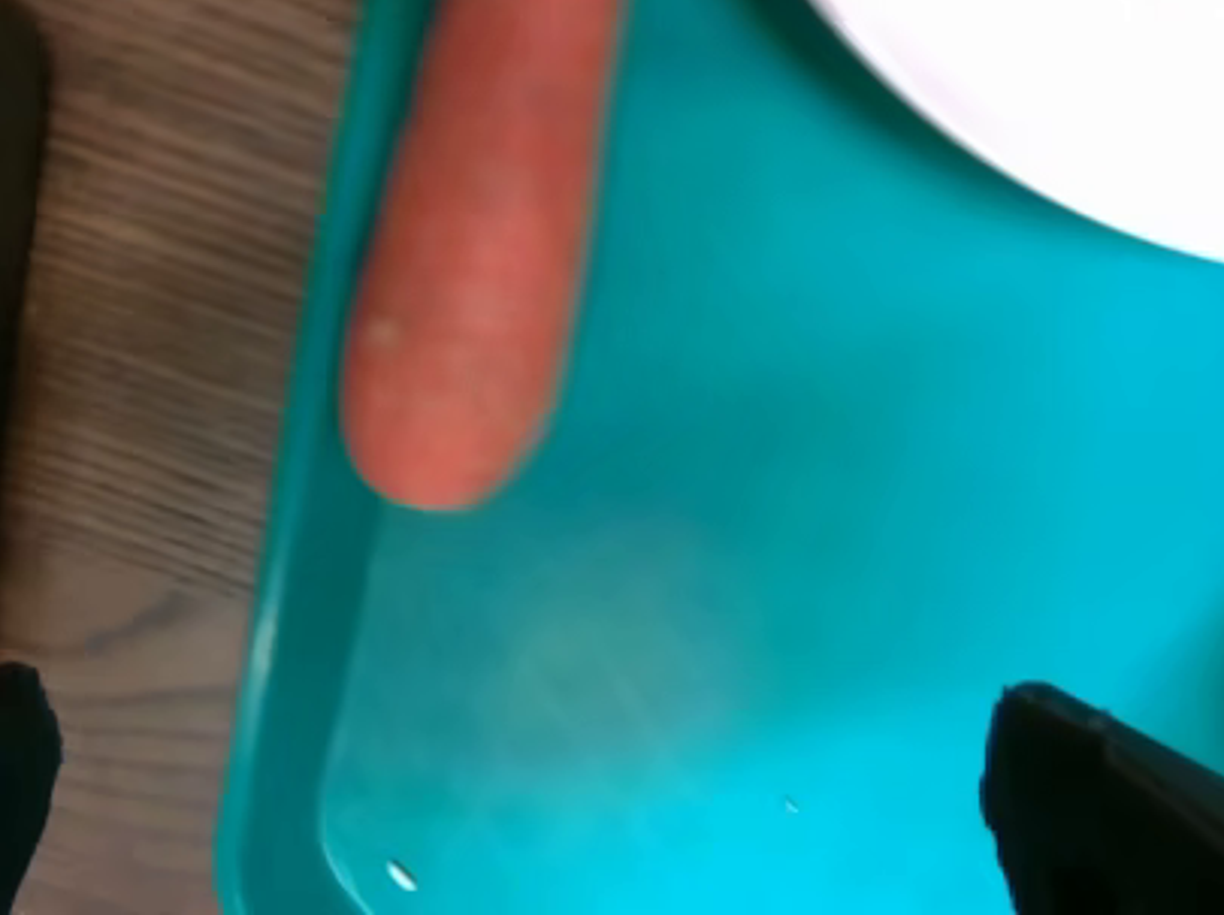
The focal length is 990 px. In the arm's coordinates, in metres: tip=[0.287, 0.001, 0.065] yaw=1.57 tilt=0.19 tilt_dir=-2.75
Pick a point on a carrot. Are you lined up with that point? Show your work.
Carrot: at (476, 261)
Going straight down, the gripper lands at: (550, 459)
Offset right in the image ≈ -0.009 m
Offset up in the image ≈ 0.038 m
Image right, in the arm's axes = (cos(yaw), sin(yaw)) = (cos(1.57), sin(1.57)) = (0.001, 1.000)
Image up, in the arm's axes = (-sin(yaw), cos(yaw)) = (-1.000, 0.001)
Move = offset right × image right + offset up × image up = -0.009 × (0.001, 1.000) + 0.038 × (-1.000, 0.001) = (-0.038, -0.009) m
Goal = tip + move = (0.287, 0.001) + (-0.038, -0.009) = (0.249, -0.008) m
Length of the move = √((-0.038)² + (-0.009)²) = 0.039 m
Lined up (within 0.02 m)? 0.039 ≥ 0.02, so no
